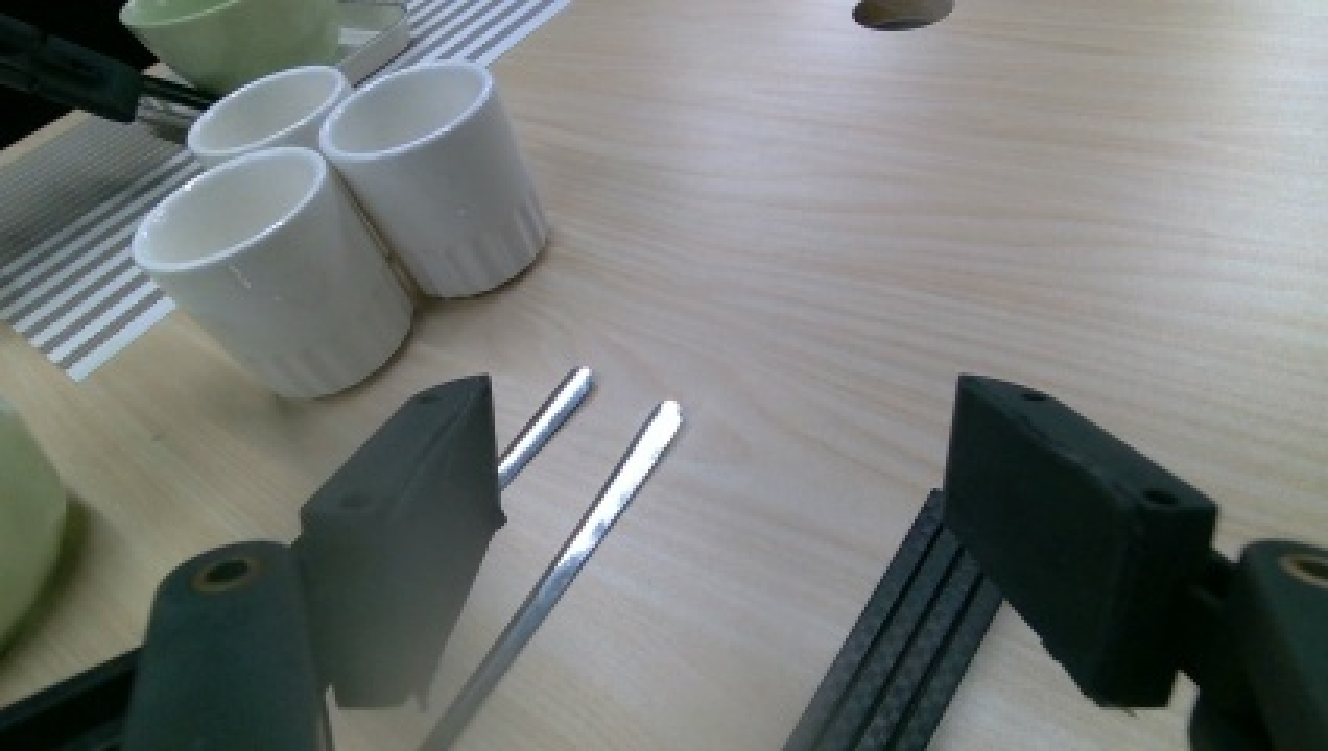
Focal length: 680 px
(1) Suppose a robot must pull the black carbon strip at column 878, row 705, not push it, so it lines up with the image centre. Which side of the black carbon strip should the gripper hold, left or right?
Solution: Left.
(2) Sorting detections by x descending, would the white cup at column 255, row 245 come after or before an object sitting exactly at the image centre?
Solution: After.
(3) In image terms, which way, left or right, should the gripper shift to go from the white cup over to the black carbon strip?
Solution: Right.
